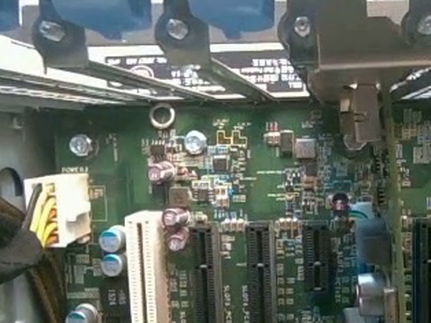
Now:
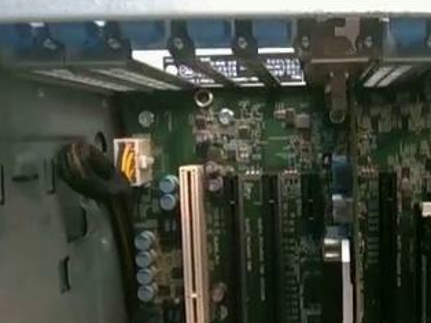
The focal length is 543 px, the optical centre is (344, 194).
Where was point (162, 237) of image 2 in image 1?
[106, 312]
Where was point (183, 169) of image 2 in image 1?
[130, 220]
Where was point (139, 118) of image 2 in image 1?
[70, 145]
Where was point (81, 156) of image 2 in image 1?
out of view
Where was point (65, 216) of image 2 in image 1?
out of view
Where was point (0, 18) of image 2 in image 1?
out of view
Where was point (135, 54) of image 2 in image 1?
out of view
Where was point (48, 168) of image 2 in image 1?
out of view
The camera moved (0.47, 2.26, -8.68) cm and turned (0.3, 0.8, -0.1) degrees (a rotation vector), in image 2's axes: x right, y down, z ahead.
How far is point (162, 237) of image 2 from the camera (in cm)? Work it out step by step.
Match in image 1: (106, 312)
Lens distortion: small
Without the rotation = (106, 312) rotated by (-0.3, -0.8, 0.1) degrees = (96, 315)
Parallax in y = 315 - 237 = 78 px
Pixels from centre = 315 - 194 = 121 px
Depth = (focal length * move down - pixels from centre * move ahead) / parallax = (543 * 2.26 - 121 * (-8.68)) / 78 = (1227.18 - (-1050.28)) / 78 = 2277.46 / 78 = 29.2 cm
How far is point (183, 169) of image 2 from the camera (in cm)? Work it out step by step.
Match in image 1: (130, 220)
Lens distortion: small
Without the rotation = (130, 220) rotated by (-0.3, -0.8, 0.1) degrees = (121, 223)
Parallax in x = 121 - 183 = -62 px
Pixels from centre = 121 - 344 = -223 px
Depth = (focal length * move right - pixels from centre * move ahead) / parallax = (543 * 0.47 - (-223) * (-8.68)) / (-62) = (255.21 - 1935.64) / (-62) = -1680.43 / (-62) = 27.1 cm
